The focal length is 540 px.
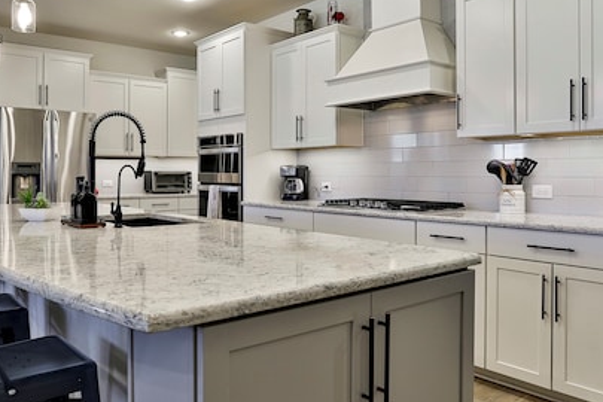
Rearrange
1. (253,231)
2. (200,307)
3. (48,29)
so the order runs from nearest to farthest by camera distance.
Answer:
(200,307) < (253,231) < (48,29)

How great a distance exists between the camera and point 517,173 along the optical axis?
3196mm

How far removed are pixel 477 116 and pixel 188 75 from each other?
4.14 m

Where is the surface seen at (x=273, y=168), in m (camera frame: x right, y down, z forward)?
(-0.26, -0.29, 4.81)

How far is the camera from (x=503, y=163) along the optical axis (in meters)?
3.34

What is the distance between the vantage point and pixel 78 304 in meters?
1.07

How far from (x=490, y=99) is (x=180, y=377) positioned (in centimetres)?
267

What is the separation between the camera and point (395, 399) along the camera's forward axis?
142 cm

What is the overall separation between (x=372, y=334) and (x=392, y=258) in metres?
0.27

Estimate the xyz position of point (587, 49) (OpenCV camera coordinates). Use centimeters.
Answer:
(144, -76, 276)

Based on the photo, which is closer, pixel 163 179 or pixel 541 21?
pixel 541 21

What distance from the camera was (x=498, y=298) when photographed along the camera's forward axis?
284 cm

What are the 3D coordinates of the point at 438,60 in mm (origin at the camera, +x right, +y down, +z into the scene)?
(850, -880, 3367)

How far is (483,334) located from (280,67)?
9.01 feet

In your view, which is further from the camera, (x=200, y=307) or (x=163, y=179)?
(x=163, y=179)

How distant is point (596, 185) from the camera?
3002 millimetres

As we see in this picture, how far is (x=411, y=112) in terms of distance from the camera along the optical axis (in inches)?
156

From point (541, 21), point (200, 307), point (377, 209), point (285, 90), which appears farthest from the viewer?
point (285, 90)

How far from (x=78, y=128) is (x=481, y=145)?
12.9 feet

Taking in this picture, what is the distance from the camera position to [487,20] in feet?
10.4

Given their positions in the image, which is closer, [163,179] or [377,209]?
[377,209]

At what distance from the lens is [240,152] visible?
459cm

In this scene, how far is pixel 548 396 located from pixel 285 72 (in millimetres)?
3065
